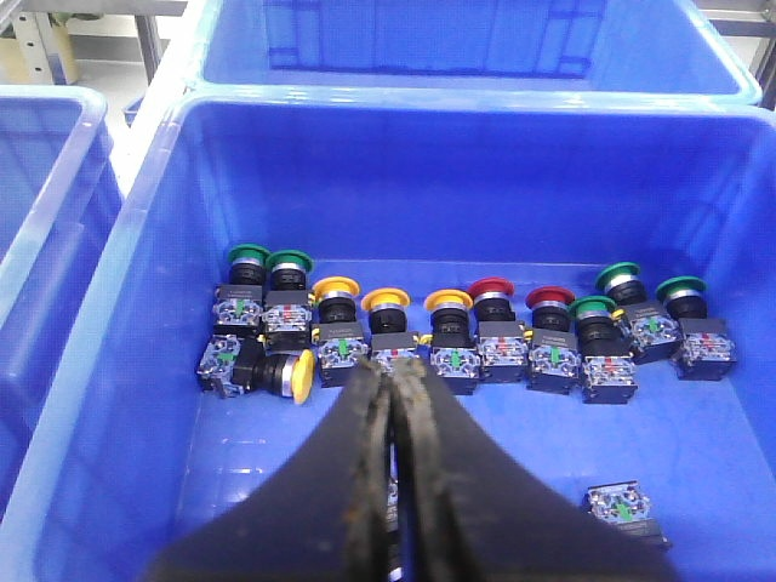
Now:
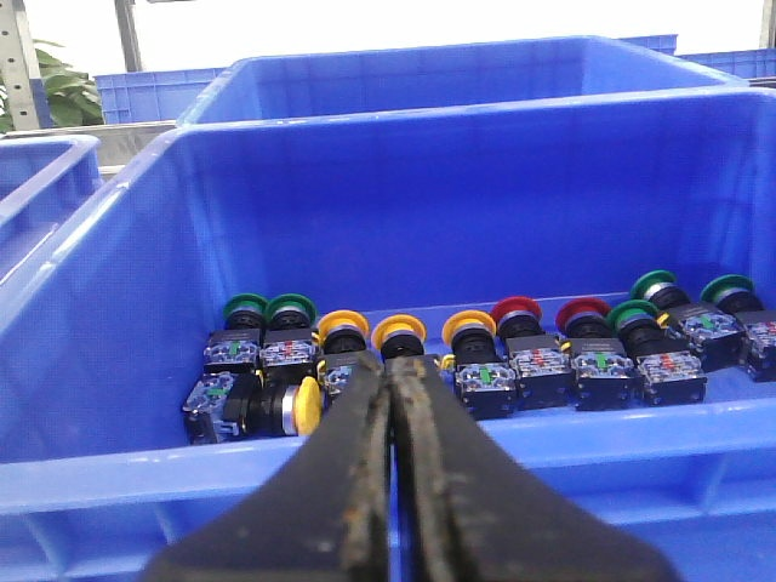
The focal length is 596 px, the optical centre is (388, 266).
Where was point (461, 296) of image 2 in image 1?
[444, 257]
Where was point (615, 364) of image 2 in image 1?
[566, 359]
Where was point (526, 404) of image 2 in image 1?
[486, 381]
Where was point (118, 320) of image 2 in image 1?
[147, 341]
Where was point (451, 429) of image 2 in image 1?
on the gripper
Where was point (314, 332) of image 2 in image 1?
[310, 293]
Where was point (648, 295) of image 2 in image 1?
[610, 285]
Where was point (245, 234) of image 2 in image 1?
[250, 192]
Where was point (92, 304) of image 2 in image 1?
[129, 347]
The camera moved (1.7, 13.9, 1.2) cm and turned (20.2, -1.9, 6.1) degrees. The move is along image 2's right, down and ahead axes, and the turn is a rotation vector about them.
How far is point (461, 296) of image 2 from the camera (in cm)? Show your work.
Same point in image 1: (444, 257)
Lens distortion: small
Without the rotation = (444, 257) rotated by (-20.2, 1.9, -6.1) degrees = (478, 467)
Shift in y = 467 - 296 = 171 px
Pixels from centre = 467 - 266 = 201 px
Depth = (focal length * move down - pixels from centre * move ahead) / shift = (596 * 13.9 - 201 * 1.2) / 171 = (8284.4 - 241.2) / 171 = 8043.2 / 171 = 47.0 cm
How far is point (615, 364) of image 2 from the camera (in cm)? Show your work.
Same point in image 1: (566, 359)
Lens distortion: small
Without the rotation = (566, 359) rotated by (-20.2, 1.9, -6.1) degrees = (634, 575)
Shift in y = 575 - 364 = 211 px
Pixels from centre = 575 - 266 = 309 px
Depth = (focal length * move down - pixels from centre * move ahead) / shift = (596 * 13.9 - 309 * 1.2) / 211 = (8284.4 - 370.8) / 211 = 7913.6 / 211 = 37.5 cm
